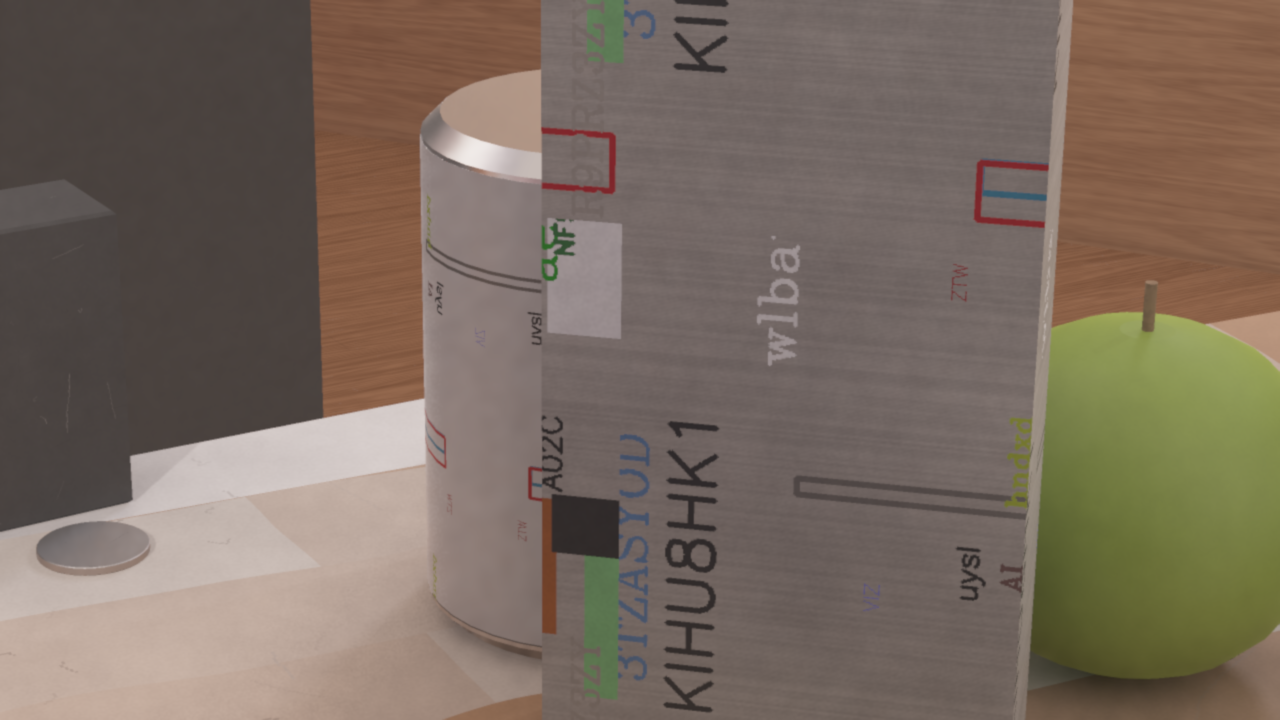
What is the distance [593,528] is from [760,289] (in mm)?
58

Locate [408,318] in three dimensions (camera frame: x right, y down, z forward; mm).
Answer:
(-247, -44, 3059)

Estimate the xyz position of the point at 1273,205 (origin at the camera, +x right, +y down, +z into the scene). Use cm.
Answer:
(70.8, -17.3, 320.0)

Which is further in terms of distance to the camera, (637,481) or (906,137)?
(637,481)

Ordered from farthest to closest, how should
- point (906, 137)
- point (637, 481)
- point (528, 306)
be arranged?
point (528, 306), point (637, 481), point (906, 137)

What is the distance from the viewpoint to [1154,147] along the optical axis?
3236mm

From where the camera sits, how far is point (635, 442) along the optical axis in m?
0.52

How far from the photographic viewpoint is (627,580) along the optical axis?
53.0 cm

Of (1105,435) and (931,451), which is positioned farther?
(1105,435)

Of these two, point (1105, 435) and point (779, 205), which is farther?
point (1105, 435)

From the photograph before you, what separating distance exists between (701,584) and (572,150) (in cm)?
8.5

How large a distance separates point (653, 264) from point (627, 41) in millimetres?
41

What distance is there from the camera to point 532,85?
0.60 metres

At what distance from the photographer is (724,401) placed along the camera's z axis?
51.3 cm

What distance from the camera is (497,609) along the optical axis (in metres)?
0.59

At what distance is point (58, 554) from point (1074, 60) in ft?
8.88

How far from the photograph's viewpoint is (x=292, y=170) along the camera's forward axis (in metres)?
1.06

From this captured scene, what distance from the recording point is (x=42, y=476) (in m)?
0.65

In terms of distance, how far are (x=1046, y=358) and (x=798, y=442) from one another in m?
0.05

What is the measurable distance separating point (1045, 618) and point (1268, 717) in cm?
5.2

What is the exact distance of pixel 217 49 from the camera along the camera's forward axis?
3.367 ft

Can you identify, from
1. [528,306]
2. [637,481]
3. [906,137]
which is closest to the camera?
[906,137]

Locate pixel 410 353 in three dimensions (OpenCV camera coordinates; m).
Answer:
(-0.237, -0.007, 2.962)
